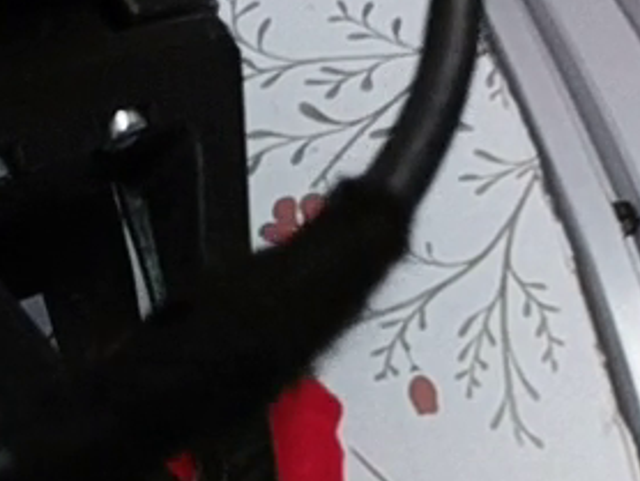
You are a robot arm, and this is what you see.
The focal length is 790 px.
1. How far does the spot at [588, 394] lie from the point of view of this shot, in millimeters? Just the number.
144
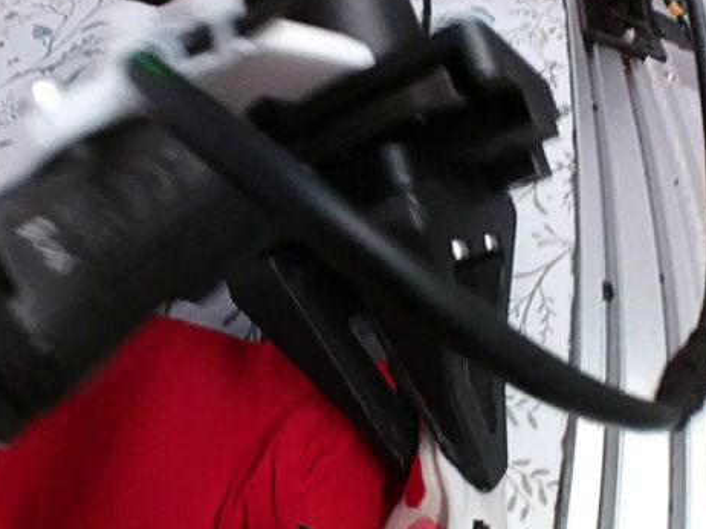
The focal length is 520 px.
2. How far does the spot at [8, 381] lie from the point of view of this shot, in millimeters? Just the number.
43
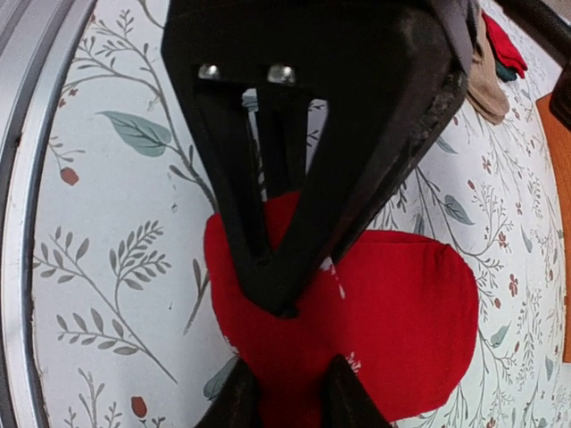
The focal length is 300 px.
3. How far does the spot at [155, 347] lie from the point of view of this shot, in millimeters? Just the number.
91
